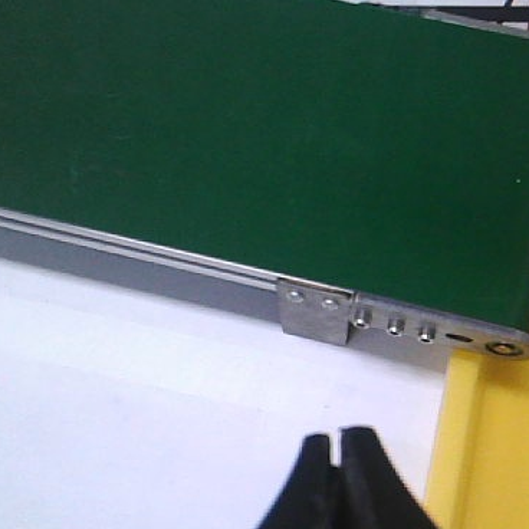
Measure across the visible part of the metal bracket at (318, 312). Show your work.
Actual size ≈ 3.4 cm
Edges: (277, 303), (348, 319)
Size in the image = √((348 − 277)² + (319 − 303)²) = 73 px
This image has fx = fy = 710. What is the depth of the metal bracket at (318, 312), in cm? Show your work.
Distance from the camera = focal length × actual size ÷ size in the image = 710 × 3.4 ÷ 73 = 33.1 cm
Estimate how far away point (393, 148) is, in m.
0.323
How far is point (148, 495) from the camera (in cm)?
33.3
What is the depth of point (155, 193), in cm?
31.1
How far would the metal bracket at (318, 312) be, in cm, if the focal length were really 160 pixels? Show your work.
Distance from the camera = focal length × actual size ÷ size in the image = 160 × 3.4 ÷ 73 = 7.5 cm
